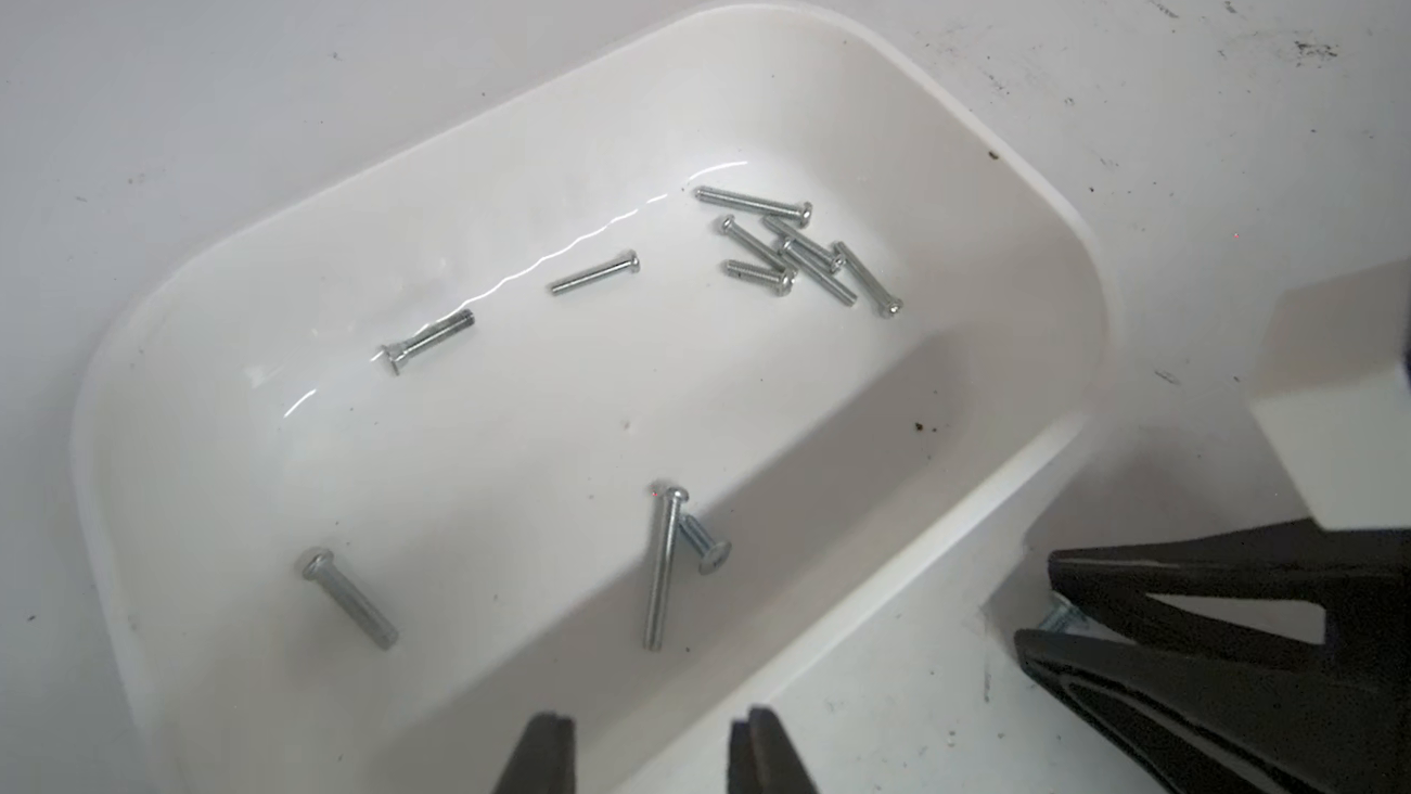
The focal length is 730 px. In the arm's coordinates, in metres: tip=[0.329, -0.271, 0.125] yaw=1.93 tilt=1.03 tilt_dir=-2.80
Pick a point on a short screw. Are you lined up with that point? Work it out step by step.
Short screw: at (872, 285)
Going straight down, the gripper lands at: (647, 775)
Error right in the image ≈ 0.081 m
Error up in the image ≈ 0.143 m
Image right, in the arm's axes = (cos(yaw), sin(yaw)) = (cos(1.93), sin(1.93)) = (-0.352, 0.936)
Image up, in the arm's axes = (-sin(yaw), cos(yaw)) = (-0.936, -0.352)
Move = error right × image right + error up × image up = 0.081 × (-0.352, 0.936) + 0.143 × (-0.936, -0.352) = (-0.162, 0.025) m
New position = tip + move = (0.329, -0.271) + (-0.162, 0.025) = (0.167, -0.246) m
Length of the move = √((-0.162)² + 0.025²) = 0.164 m
Lined up (within 0.02 m)? 0.164 ≥ 0.02, so no
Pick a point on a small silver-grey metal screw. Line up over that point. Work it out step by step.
Small silver-grey metal screw: at (626, 263)
Going straight down, the gripper lands at: (647, 775)
Error right in the image ≈ -0.007 m
Error up in the image ≈ 0.151 m
Image right, in the arm's axes = (cos(yaw), sin(yaw)) = (cos(1.93), sin(1.93)) = (-0.352, 0.936)
Image up, in the arm's axes = (-sin(yaw), cos(yaw)) = (-0.936, -0.352)
Move = error right × image right + error up × image up = -0.007 × (-0.352, 0.936) + 0.151 × (-0.936, -0.352) = (-0.139, -0.060) m
New position = tip + move = (0.329, -0.271) + (-0.139, -0.060) = (0.190, -0.331) m
Length of the move = √((-0.139)² + (-0.060)²) = 0.151 m
Lined up to begin with (within 0.02 m)? 0.151 ≥ 0.02, so no
